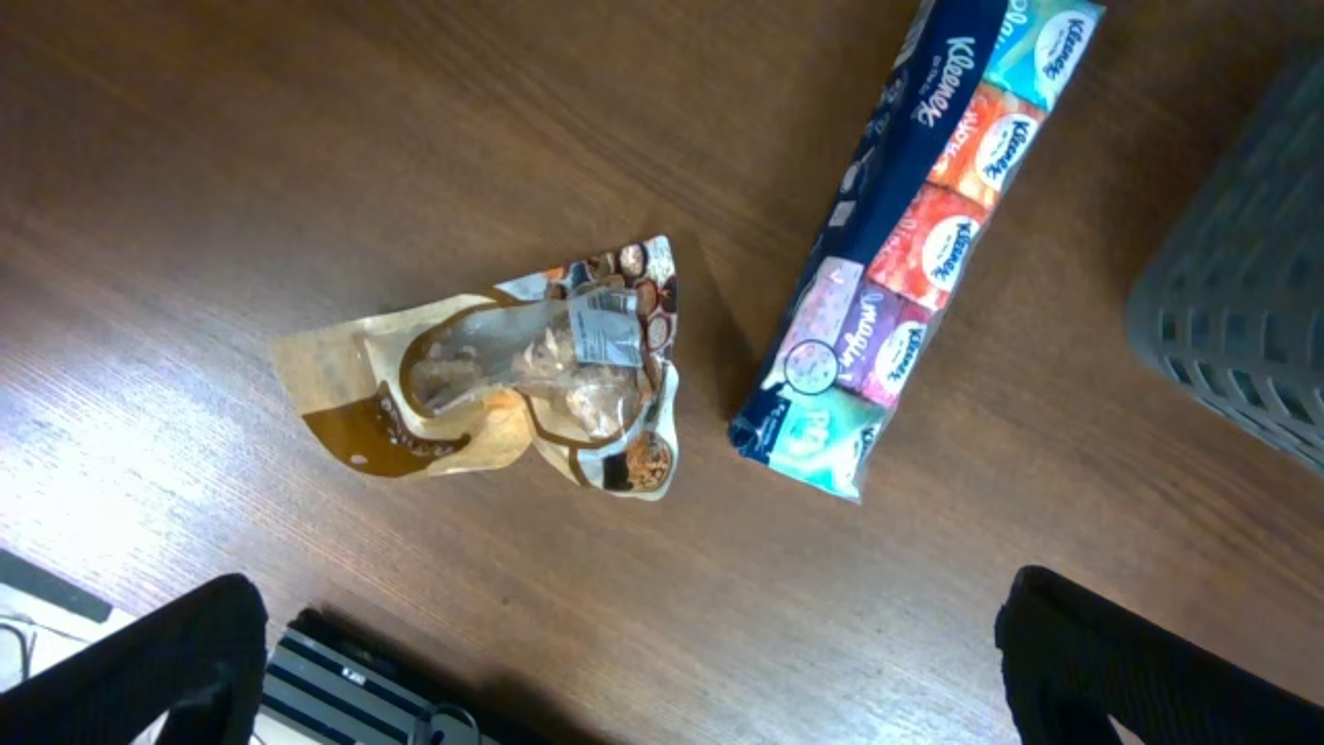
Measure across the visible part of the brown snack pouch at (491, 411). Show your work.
Actual size ~ 17.7 cm
Opposite edges: (333, 455), (671, 363)
Size in the image = sqrt((671 - 333)**2 + (455 - 363)**2) = 350 px
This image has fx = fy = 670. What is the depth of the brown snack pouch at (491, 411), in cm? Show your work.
Depth = focal length * actual size / size in the image = 670 * 17.7 / 350 = 33.9 cm
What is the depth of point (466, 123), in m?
0.37
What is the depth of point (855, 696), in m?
0.42
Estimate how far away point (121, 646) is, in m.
0.07
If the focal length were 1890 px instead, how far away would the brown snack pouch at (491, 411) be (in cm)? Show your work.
Depth = focal length * actual size / size in the image = 1890 * 17.7 / 350 = 95.6 cm
